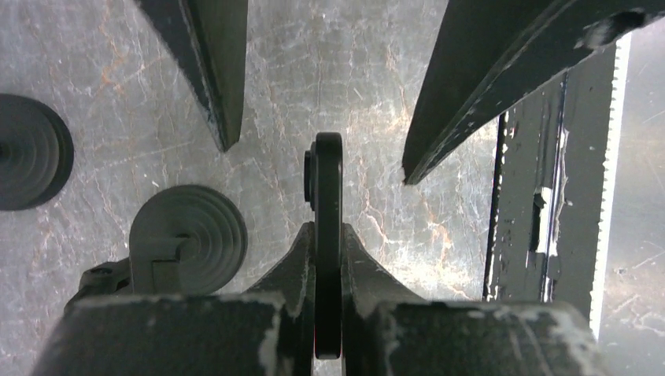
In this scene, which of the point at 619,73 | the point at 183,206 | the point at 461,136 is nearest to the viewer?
the point at 461,136

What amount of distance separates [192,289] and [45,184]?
0.559 feet

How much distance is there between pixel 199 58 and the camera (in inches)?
3.24

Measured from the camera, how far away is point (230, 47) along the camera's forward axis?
0.322ft

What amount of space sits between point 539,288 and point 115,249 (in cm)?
44.2

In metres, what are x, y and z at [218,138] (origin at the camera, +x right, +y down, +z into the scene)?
(-0.037, -0.016, 0.112)

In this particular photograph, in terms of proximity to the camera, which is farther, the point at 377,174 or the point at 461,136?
the point at 377,174

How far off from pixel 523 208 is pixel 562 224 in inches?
1.79

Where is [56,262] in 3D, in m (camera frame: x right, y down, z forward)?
(-0.275, 0.074, 0.340)

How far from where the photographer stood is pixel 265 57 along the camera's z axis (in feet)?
1.130

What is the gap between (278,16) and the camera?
34.4 cm

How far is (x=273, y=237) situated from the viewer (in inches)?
13.69

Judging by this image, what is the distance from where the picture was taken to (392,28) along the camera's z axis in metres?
0.349

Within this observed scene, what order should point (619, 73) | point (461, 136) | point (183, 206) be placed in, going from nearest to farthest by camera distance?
1. point (461, 136)
2. point (183, 206)
3. point (619, 73)

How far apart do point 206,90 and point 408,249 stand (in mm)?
299

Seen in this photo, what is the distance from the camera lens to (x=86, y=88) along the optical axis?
1.110ft

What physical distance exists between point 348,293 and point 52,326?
15.87 inches

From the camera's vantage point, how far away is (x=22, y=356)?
0.340 meters

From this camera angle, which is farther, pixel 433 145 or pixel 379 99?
pixel 379 99

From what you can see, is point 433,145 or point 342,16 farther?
point 342,16

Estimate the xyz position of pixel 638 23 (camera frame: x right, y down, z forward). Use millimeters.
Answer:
(56, -30, 61)

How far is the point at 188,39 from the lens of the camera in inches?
3.05

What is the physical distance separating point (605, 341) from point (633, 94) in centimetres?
26.9
